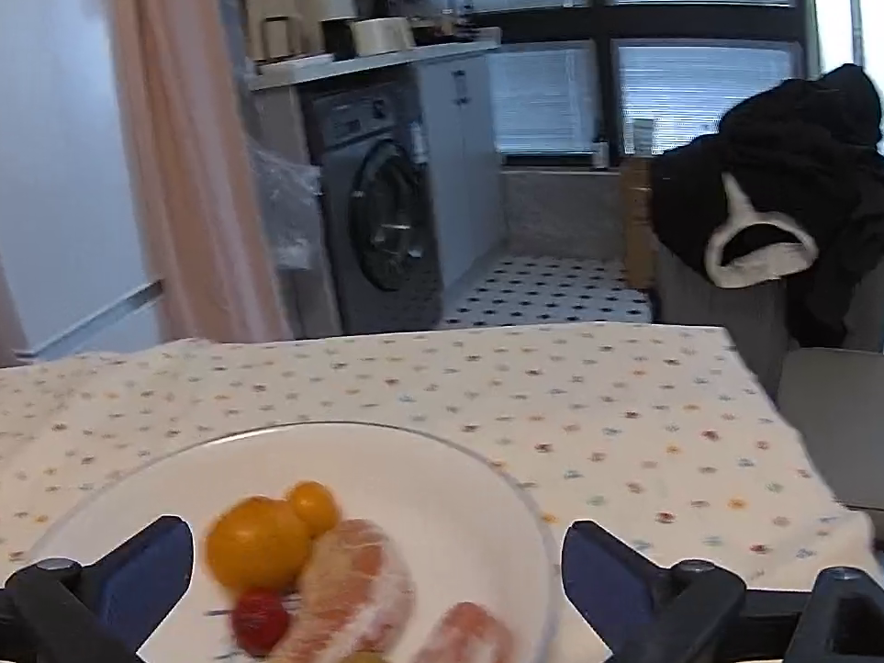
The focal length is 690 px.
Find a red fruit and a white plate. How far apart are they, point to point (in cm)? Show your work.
Red fruit: at (260, 617), depth ≈ 23.5 cm
White plate: at (469, 534), depth ≈ 25.9 cm
Offset across the image ≈ 8.3 cm
Depth offset = 25.9 - 23.5 = 2.4 cm
Total distance = √(offset across the image² + depth offset²) = √(8.3² + 2.4²) = 8.6 cm
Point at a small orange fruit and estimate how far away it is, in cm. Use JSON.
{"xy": [260, 543], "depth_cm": 25.2}
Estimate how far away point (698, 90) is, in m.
2.270
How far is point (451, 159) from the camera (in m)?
2.260
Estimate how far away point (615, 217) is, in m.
2.504
